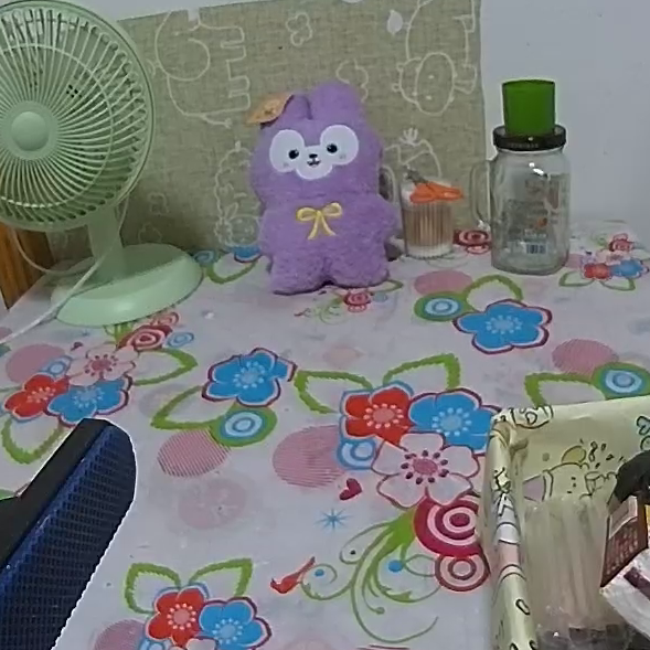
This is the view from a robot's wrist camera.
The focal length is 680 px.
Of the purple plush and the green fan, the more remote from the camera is the purple plush.
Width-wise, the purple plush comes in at 12.2 centimeters.
